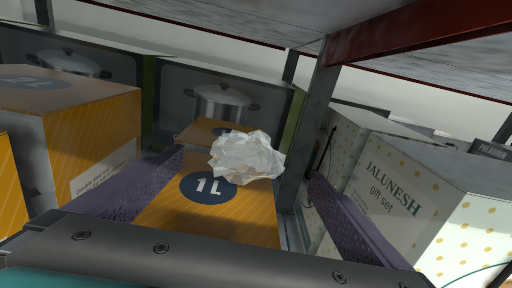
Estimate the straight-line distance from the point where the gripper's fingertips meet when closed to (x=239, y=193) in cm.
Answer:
3.9

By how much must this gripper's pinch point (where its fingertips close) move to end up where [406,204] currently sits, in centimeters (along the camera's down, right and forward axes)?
(3.9, 16.8, 1.0)

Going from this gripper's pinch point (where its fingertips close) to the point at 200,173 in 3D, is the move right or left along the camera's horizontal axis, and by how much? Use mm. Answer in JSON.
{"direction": "left", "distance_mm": 59}

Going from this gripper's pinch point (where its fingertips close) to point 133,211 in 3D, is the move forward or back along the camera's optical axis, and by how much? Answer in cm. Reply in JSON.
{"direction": "back", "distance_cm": 8.9}

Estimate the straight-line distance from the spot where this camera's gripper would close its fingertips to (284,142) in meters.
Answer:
0.562

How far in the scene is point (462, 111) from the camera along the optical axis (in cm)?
190.7

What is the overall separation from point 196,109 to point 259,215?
1.618ft

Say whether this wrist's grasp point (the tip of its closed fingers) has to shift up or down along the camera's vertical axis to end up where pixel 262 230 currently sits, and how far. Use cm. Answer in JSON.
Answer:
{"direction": "down", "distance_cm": 5.3}

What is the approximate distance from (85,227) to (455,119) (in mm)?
2709

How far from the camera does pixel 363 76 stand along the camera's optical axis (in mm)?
1798

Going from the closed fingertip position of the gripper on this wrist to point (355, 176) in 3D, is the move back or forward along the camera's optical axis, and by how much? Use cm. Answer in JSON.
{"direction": "forward", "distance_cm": 11.2}

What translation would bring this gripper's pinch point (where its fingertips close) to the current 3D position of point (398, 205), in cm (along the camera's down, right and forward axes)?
(4.3, 16.6, 2.0)

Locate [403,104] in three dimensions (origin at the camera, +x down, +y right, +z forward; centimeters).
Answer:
(-36.4, 136.1, 188.7)

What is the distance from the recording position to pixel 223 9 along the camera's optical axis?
1.267 ft

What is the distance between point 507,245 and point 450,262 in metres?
0.048

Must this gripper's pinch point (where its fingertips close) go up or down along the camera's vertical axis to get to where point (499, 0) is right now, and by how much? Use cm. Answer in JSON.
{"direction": "up", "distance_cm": 10.2}

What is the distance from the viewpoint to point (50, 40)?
55.6 cm

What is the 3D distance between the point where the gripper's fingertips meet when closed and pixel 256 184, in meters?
0.053

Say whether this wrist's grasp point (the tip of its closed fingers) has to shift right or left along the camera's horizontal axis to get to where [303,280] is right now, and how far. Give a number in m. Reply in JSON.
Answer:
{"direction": "right", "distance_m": 0.023}

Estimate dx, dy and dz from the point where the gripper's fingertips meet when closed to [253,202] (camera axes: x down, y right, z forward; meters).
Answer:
(0.037, 0.005, 0.013)
